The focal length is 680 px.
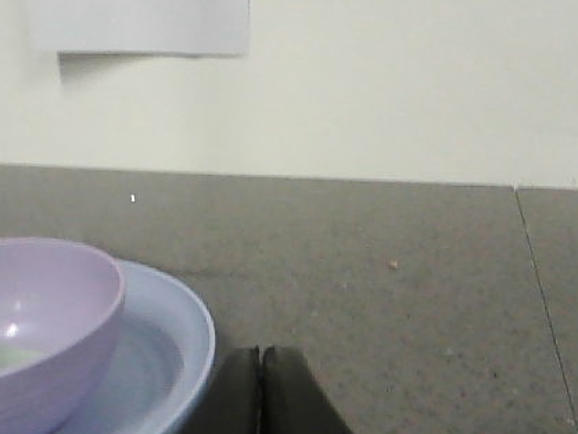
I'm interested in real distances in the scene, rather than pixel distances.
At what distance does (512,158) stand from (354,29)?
18.1 cm

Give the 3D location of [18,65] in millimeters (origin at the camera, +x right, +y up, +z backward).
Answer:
(-276, 155, -697)

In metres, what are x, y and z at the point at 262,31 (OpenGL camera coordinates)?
(-0.024, 0.171, -0.631)

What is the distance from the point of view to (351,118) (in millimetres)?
641

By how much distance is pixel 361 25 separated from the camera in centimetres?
61.1

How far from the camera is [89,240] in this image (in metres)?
0.53

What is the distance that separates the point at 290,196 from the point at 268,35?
150 mm

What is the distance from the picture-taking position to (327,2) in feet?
2.00

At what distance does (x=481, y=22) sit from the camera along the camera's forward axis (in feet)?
1.94

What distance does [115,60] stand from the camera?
669 mm

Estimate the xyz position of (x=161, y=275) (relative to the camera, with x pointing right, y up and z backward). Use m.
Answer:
(-0.072, -0.033, -0.387)

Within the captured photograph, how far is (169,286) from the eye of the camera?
380 millimetres

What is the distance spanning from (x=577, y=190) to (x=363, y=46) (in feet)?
0.74

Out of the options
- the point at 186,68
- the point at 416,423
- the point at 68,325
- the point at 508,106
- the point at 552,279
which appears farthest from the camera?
the point at 186,68

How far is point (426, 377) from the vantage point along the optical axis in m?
0.34

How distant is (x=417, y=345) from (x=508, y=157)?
30.5 cm

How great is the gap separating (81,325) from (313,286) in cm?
15.8

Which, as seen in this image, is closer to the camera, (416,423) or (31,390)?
(31,390)

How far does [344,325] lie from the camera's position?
0.40m

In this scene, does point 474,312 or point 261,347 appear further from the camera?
point 474,312

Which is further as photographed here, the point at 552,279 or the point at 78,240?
the point at 78,240

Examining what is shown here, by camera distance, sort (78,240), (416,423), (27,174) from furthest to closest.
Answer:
(27,174)
(78,240)
(416,423)

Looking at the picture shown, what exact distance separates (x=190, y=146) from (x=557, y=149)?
0.34m
